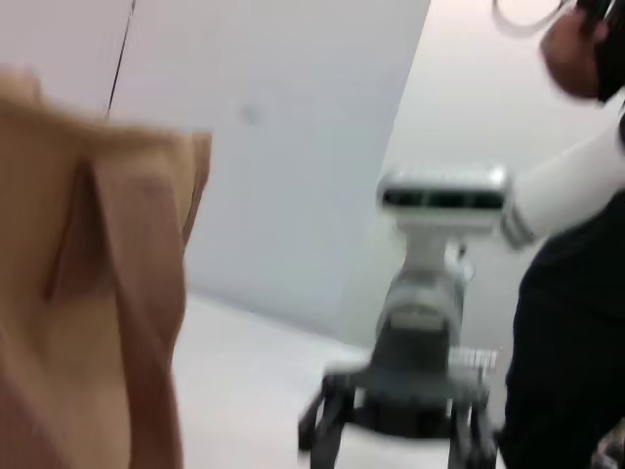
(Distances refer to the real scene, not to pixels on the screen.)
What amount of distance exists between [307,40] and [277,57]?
4.4 cm

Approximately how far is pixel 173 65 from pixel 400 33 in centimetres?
30.4

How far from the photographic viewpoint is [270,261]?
0.845 m

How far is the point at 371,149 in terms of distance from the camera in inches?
32.02

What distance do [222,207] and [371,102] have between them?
0.251m

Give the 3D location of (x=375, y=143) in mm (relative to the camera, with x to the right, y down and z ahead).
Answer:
(95, -128, 812)

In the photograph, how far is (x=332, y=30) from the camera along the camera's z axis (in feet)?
2.574

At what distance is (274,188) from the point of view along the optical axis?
2.715ft

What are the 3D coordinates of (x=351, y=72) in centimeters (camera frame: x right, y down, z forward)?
(6.0, -21.9, 79.6)

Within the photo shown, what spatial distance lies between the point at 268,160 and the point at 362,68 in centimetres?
17.6

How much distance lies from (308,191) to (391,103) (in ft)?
0.534

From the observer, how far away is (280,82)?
2.636 feet

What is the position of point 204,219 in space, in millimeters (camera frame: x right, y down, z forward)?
(-142, -25, 832)

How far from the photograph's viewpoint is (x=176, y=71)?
0.803 metres

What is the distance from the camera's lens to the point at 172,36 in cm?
79.5

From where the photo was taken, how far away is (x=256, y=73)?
2.634ft

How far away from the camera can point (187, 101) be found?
0.809m
